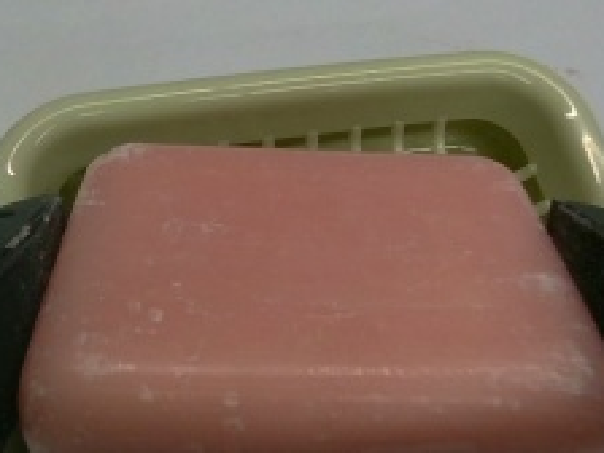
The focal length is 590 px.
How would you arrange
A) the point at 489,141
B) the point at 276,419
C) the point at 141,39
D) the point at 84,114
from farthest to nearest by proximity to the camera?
the point at 141,39, the point at 489,141, the point at 84,114, the point at 276,419

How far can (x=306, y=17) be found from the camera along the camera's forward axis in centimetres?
16.9

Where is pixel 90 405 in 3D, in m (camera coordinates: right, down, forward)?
(-0.023, 0.020, 0.064)

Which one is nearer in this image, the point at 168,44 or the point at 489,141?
the point at 489,141

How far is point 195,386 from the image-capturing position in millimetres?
65

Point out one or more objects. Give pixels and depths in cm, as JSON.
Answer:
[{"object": "pale green slotted soap dish", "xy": [281, 95], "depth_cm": 11.9}, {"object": "pink soap bar", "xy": [322, 316], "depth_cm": 7.2}]

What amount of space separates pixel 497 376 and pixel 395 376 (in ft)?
0.038

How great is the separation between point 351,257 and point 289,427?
0.076ft

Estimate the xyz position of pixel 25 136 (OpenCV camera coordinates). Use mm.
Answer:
(-53, -17, 106)

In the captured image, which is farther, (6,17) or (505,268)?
(6,17)

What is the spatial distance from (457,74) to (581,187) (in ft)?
0.111

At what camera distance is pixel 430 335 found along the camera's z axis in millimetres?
71

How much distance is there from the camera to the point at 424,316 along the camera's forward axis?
0.073 meters

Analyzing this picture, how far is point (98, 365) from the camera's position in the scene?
0.065m

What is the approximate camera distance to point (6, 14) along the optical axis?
0.157 m

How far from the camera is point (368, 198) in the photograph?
0.085m

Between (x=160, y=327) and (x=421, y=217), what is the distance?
39mm

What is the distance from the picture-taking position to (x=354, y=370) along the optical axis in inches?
2.66
